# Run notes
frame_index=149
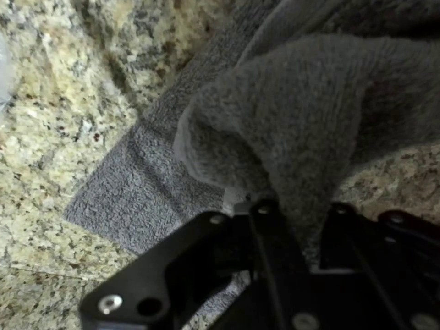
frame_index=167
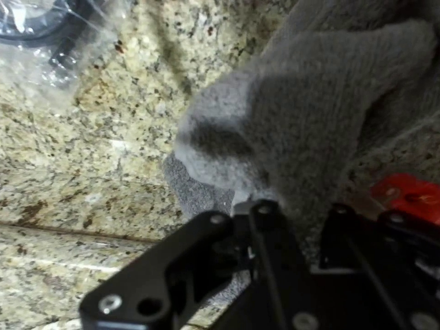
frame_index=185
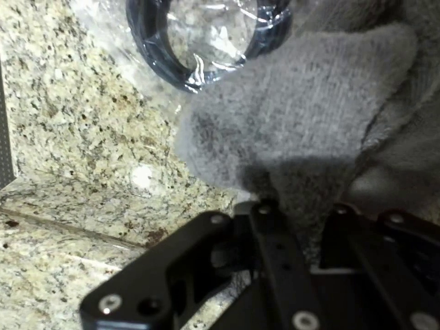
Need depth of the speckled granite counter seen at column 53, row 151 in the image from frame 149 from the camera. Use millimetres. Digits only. 252
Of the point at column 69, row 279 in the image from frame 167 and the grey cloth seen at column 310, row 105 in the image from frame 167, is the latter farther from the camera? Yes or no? No
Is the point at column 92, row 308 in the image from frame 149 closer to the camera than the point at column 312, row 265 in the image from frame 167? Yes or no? Yes
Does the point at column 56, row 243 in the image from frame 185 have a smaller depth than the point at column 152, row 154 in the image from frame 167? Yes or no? Yes
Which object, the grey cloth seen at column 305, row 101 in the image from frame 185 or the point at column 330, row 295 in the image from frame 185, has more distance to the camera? grey cloth seen at column 305, row 101 in the image from frame 185
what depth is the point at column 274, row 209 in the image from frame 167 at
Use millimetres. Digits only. 130
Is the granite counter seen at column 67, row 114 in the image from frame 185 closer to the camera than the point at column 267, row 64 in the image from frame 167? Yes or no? No
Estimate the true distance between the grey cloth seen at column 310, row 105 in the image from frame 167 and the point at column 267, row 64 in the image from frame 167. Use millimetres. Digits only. 23
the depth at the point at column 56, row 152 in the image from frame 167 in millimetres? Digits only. 346
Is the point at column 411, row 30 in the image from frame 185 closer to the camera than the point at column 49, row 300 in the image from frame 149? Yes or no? Yes
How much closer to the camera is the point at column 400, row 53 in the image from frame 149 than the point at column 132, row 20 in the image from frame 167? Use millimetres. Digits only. 139
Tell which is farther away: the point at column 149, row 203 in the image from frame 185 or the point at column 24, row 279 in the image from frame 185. point at column 149, row 203 in the image from frame 185
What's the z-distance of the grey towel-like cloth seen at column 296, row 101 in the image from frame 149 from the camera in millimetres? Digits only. 124
